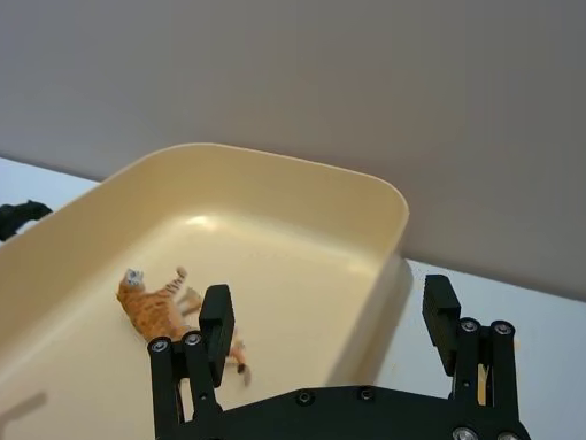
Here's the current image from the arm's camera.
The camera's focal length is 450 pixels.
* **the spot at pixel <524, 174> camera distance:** 30.0 centimeters
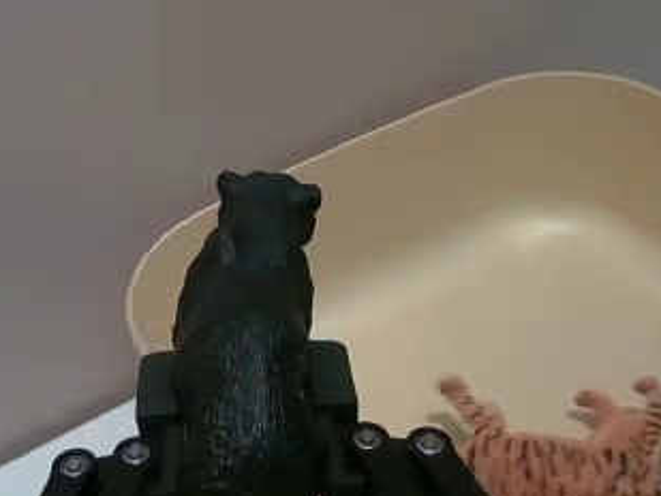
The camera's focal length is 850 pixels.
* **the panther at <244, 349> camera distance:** 15.1 centimeters
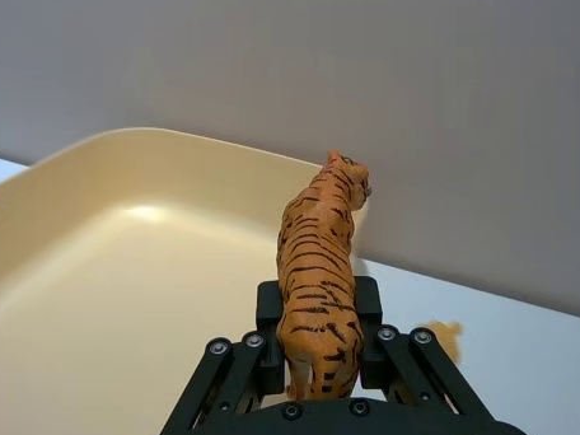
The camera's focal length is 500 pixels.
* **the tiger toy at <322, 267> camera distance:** 15.8 centimeters
